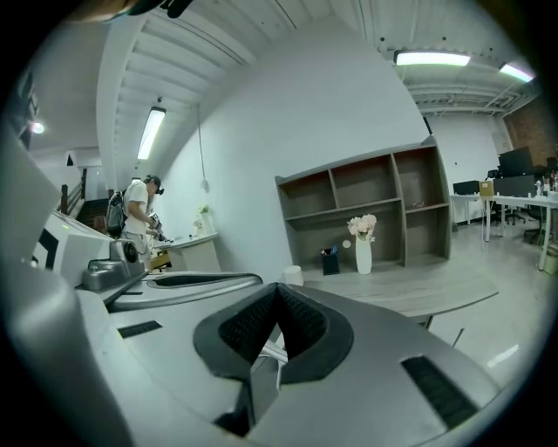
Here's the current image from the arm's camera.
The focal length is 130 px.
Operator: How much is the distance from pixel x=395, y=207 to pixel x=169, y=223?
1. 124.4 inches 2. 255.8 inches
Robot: 1
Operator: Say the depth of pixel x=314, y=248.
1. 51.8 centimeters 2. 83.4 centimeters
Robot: 2
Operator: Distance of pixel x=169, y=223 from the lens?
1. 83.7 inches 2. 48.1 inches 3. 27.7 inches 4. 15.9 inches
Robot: 1
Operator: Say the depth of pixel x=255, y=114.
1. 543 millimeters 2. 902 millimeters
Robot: 2
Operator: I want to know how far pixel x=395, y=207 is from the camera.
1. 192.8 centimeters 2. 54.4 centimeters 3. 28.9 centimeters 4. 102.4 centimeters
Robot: 2
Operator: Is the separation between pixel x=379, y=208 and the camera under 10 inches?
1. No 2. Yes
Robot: 1
